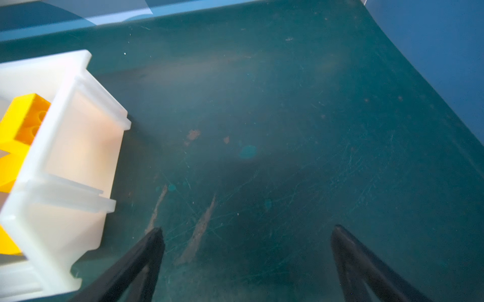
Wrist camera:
Question: What is the remaining forward travel for the fingers to reach the white bin at (x=73, y=146)? Round it. Reply in plain English.
Answer: The forward distance from the fingertips along the gripper's pointing direction to the white bin at (x=73, y=146) is 0.06 m.

Question: To get the tool pointing straight at the white bin at (x=73, y=146), which way do I go and by how much? Round it. Reply in plain English.
Answer: To aim the arm at the white bin at (x=73, y=146), jog it 0.14 m left and 0.02 m up.

